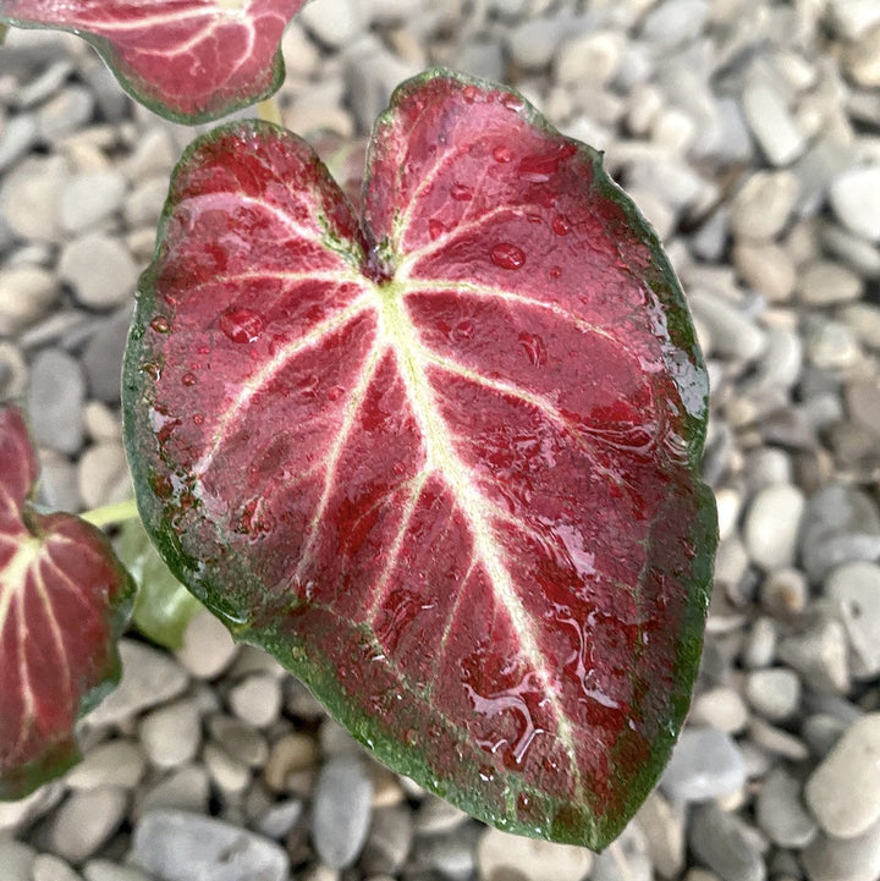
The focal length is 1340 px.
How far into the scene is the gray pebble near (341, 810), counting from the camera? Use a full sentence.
From the viewpoint of this photo, the gray pebble near (341, 810) is 347 millimeters away.
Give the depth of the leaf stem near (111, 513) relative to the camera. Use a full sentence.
The camera depth at the leaf stem near (111, 513) is 325 millimeters.
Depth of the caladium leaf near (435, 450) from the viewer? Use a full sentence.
Relative to the camera, the caladium leaf near (435, 450) sits at a depth of 268 millimeters.
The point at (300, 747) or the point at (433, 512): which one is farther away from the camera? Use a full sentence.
Ranking the point at (300, 747) and the point at (433, 512) by depth, the farther comes out as the point at (300, 747).
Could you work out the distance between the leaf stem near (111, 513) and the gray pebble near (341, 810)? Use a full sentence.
The real-world distance between the leaf stem near (111, 513) and the gray pebble near (341, 810) is approximately 97 millimeters.
